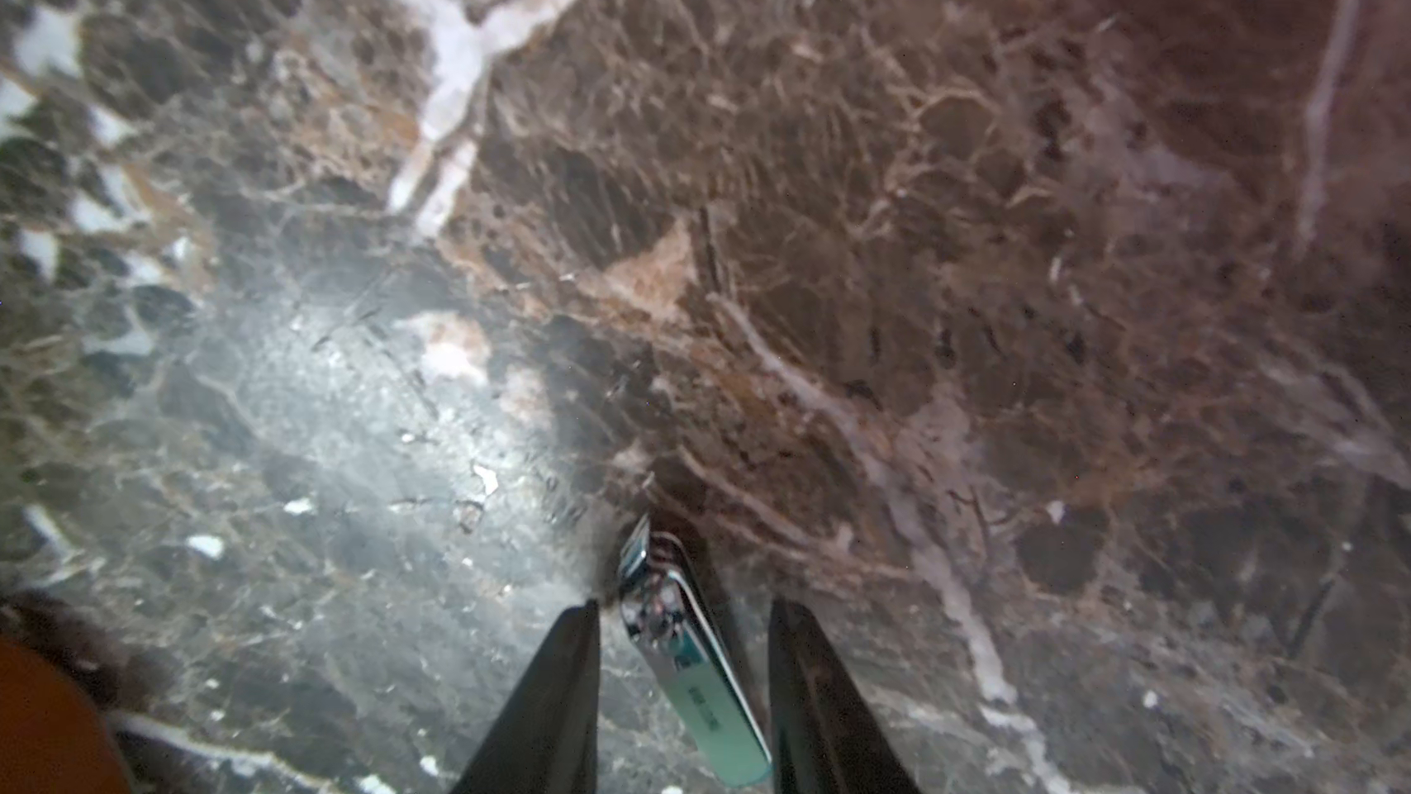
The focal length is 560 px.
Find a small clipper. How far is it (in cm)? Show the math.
Pixel: (670, 628)
Edge pixels: (652, 669), (721, 640)
Span in the image = sqrt((721 - 652)^2 + (669 - 640)^2) = 75 px
Actual span: about 1.3 cm
Distance = focal length * actual span / span in the image = 560 * 1.3 / 75 = 9.7 cm
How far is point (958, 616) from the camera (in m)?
0.103
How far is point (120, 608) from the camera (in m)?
0.105
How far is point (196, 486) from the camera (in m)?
0.098
